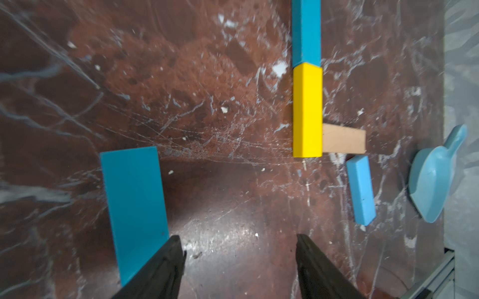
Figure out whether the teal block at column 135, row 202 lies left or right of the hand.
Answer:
Left.
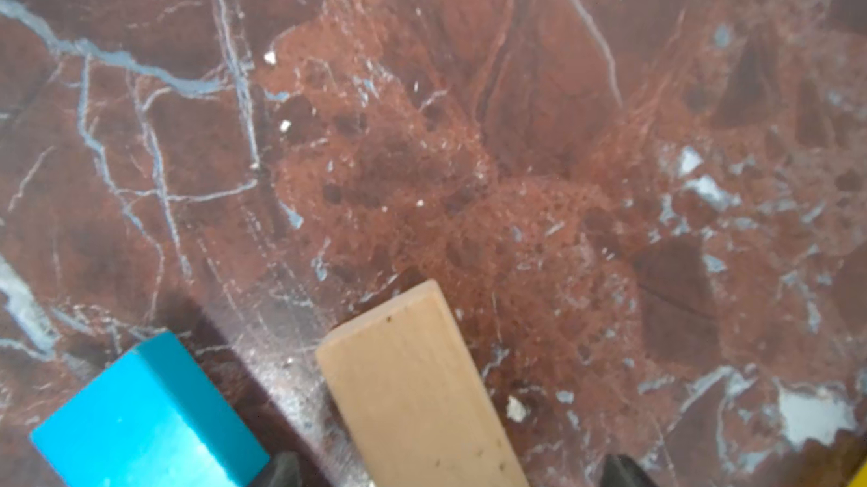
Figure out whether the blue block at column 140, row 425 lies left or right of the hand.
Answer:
Left.
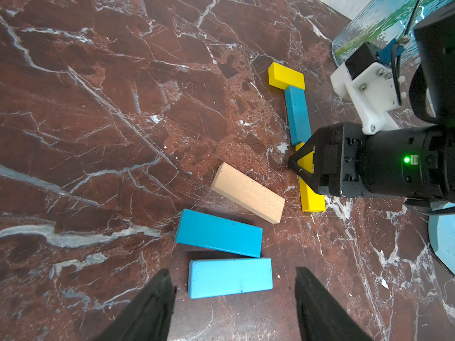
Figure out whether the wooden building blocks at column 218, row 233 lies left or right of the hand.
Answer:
Left.
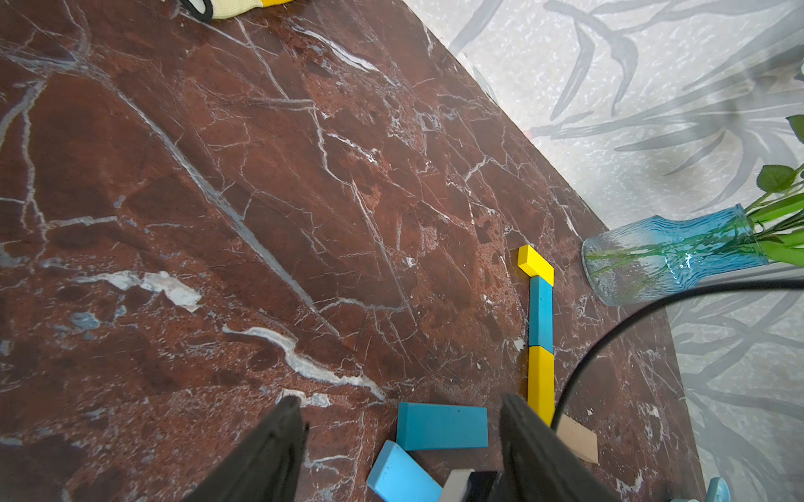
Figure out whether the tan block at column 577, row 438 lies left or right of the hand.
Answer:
Right.
